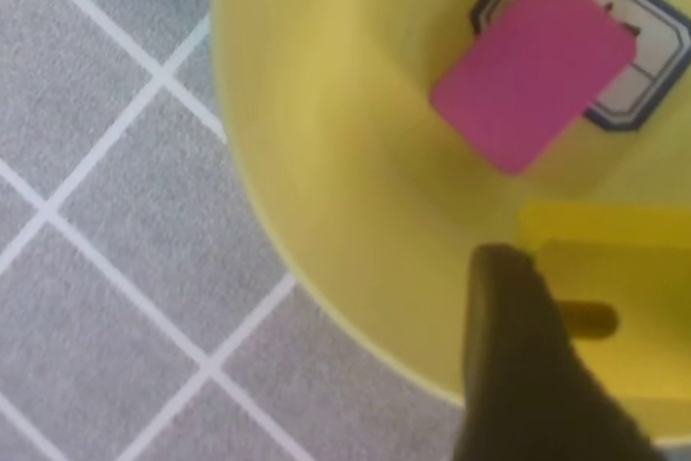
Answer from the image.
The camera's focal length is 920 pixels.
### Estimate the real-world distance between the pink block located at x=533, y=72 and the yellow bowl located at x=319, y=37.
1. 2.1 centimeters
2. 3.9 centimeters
2

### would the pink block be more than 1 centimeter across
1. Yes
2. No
1

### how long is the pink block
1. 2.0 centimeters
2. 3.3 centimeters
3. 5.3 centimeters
2

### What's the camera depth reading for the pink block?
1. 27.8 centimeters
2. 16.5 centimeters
2

